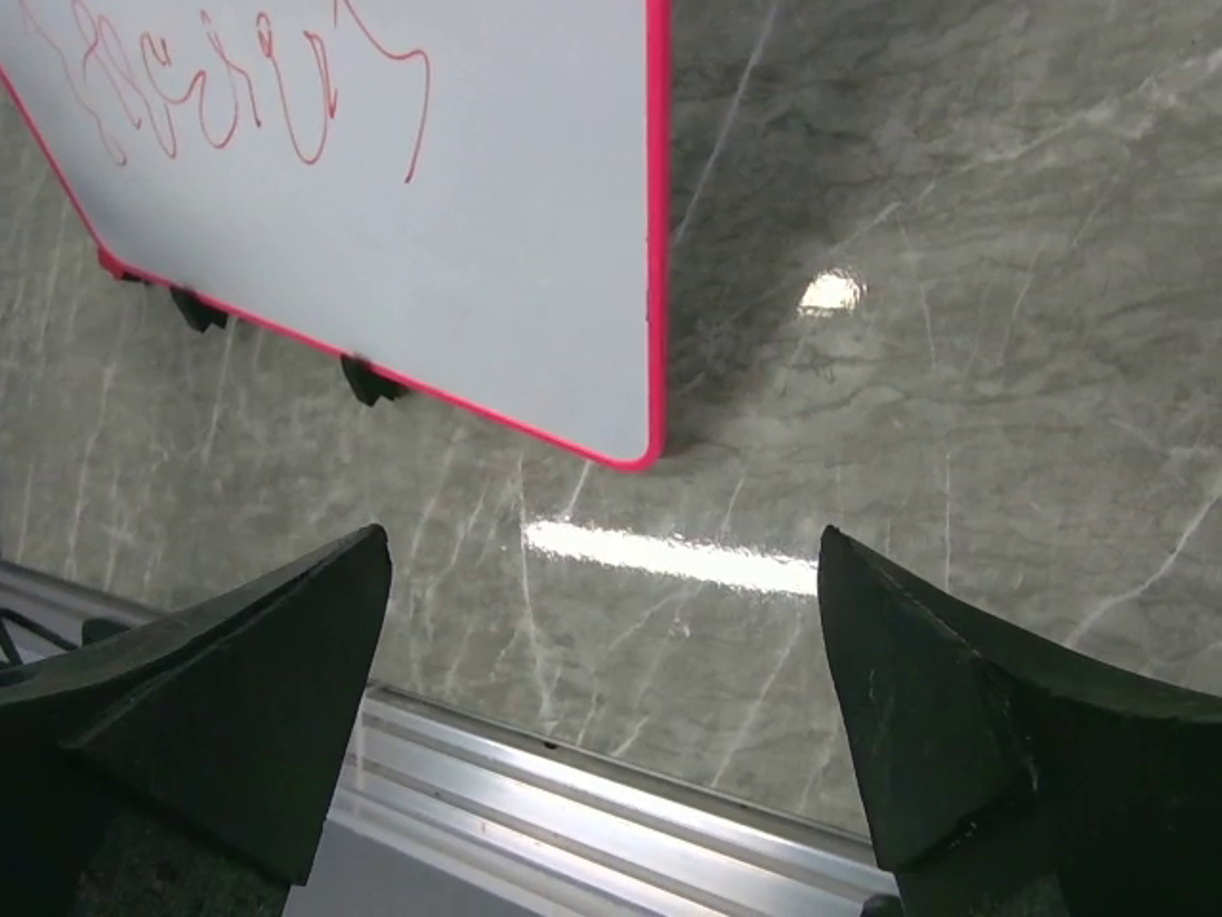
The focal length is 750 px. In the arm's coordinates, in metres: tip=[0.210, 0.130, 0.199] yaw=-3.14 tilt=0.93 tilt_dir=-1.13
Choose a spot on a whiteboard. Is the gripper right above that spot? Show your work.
Whiteboard: at (417, 186)
Going straight down, the gripper lands at: (843, 473)
Error right in the picture: about -0.144 m
Error up in the picture: about 0.115 m
Picture right, in the arm's axes = (cos(yaw), sin(yaw)) = (cos(-3.14), sin(-3.14)) = (-1.000, -0.002)
Picture up, in the arm's axes = (-sin(yaw), cos(yaw)) = (0.002, -1.000)
Move = error right * picture right + error up * picture up = -0.144 * (-1.000, -0.002) + 0.115 * (0.002, -1.000) = (0.144, -0.115) m
Target = tip + move = (0.210, 0.130) + (0.144, -0.115) = (0.354, 0.015) m
Length of the move = sqrt(0.144^2 + (-0.115)^2) = 0.184 m
Lined up (within 0.02 m)? 0.184 >= 0.02, so no
